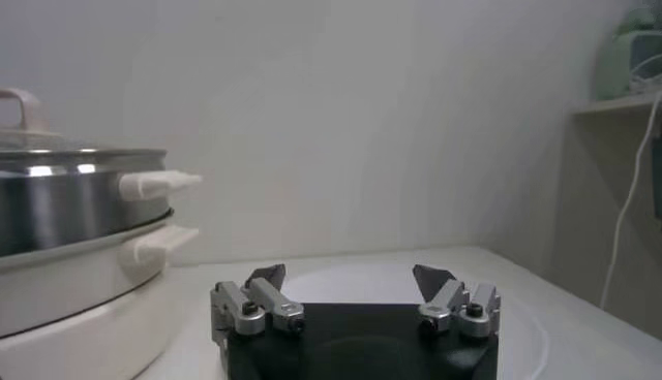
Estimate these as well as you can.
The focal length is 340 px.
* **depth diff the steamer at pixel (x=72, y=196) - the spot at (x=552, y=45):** -42cm
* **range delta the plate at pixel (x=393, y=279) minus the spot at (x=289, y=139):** -13cm
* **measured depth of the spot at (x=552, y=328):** 38cm
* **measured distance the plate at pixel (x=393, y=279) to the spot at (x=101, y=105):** 60cm
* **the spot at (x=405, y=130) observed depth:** 67cm
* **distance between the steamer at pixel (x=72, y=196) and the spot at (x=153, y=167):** 9cm
